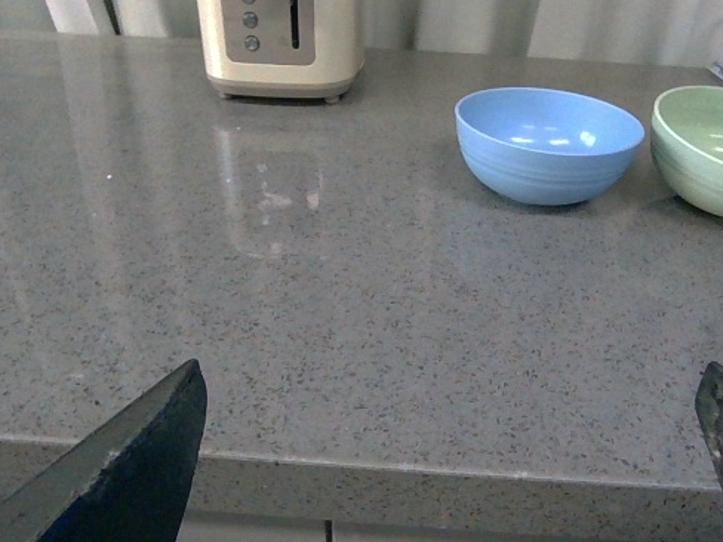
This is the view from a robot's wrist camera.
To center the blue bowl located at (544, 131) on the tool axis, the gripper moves 11.6 cm to the right and 7.9 cm down.
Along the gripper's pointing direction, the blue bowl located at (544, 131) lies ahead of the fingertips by 38.7 cm.
